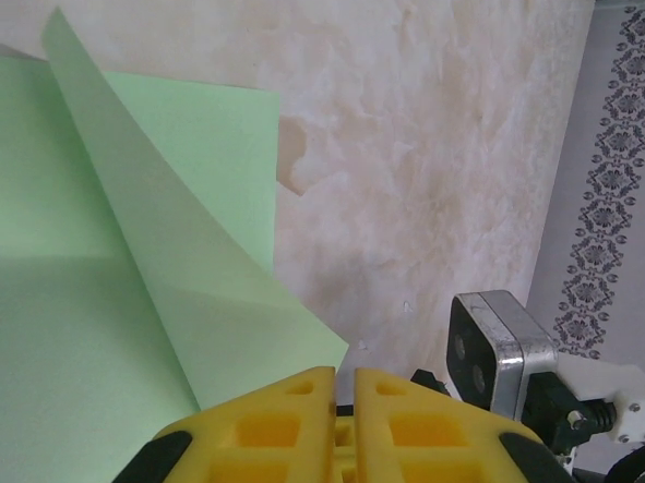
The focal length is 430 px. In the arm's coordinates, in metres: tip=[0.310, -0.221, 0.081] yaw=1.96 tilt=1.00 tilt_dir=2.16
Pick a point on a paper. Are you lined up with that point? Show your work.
Paper: at (109, 293)
Where the gripper would land if lowered straight down: (179, 317)
Error right in the picture ~ -0.015 m
Error up in the picture ~ 0.011 m
Picture right, in the arm's axes = (cos(yaw), sin(yaw)) = (cos(1.96), sin(1.96)) = (-0.379, 0.925)
Picture up, in the arm's axes = (-sin(yaw), cos(yaw)) = (-0.925, -0.379)
Move = error right * picture right + error up * picture up = -0.015 * (-0.379, 0.925) + 0.011 * (-0.925, -0.379) = (-0.004, -0.018) m
New position = tip + move = (0.310, -0.221) + (-0.004, -0.018) = (0.306, -0.239) m
Length of the move = sqrt((-0.004)**2 + (-0.018)**2) = 0.018 m
Lined up (within 0.02 m)? 0.018 < 0.02, so yes
